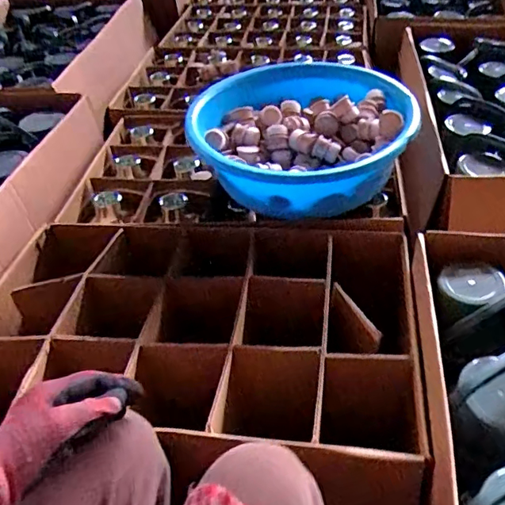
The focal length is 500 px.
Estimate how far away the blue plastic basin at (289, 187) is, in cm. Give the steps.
Opposite edges: (184, 125), (421, 125)
True span ≈ 43.0 cm
Apparent span = 421 - 184 = 237 px
Distance = focal length * true span / apparent span = 500 * 43.0 / 237 = 90.7 cm
